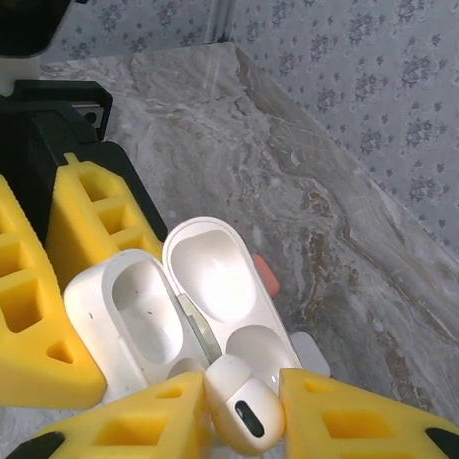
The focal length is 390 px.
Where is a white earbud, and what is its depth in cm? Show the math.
Pixel: (248, 414)
Edges: (206, 373), (275, 442)
Apparent span = sqrt((275 - 206)**2 + (442 - 373)**2) = 98 px
Actual span ~ 2.0 cm
Distance from the camera = focal length * actual span / apparent span = 390 * 2.0 / 98 = 8.0 cm
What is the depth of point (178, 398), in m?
0.076
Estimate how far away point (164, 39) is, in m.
0.781
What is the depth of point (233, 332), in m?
0.096
